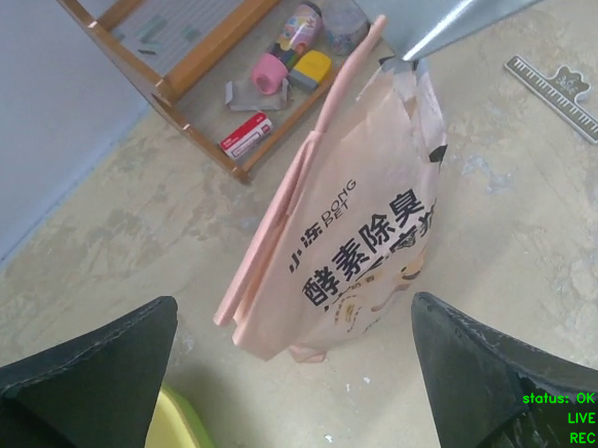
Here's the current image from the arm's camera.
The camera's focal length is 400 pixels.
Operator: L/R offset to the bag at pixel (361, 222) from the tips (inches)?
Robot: 1.5 to the right
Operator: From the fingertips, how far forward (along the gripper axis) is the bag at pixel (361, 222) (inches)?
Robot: 3.9
